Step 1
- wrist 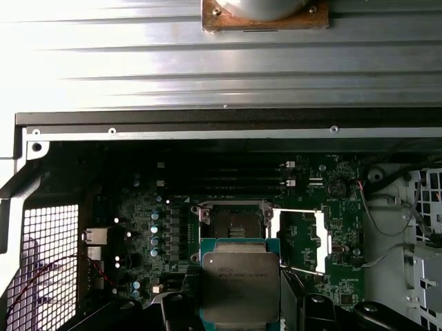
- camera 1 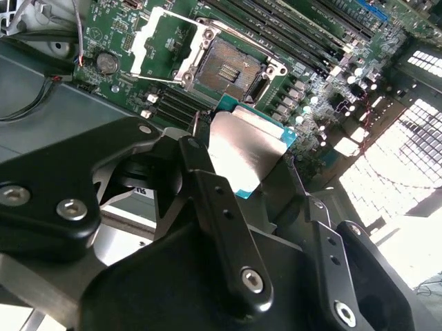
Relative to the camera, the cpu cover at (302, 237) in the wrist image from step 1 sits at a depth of 307 mm.
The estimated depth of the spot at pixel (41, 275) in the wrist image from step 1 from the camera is 226 mm.
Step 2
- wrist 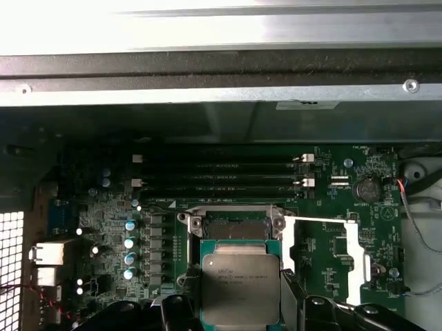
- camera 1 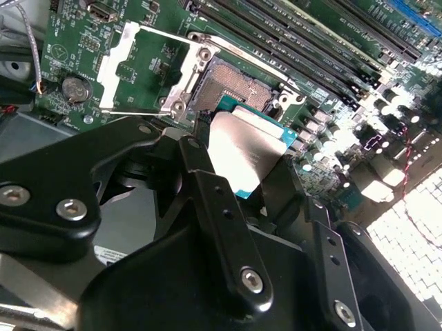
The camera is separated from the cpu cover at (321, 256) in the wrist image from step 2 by 234 mm.
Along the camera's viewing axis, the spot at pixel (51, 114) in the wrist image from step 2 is 153 mm out.
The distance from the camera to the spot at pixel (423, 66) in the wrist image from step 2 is 93 mm.
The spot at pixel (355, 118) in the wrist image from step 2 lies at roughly 166 mm from the camera.
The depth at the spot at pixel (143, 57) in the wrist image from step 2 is 97 mm.
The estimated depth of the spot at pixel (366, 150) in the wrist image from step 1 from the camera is 302 mm.
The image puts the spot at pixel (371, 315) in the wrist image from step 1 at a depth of 96 mm.
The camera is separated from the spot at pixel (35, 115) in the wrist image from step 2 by 152 mm.
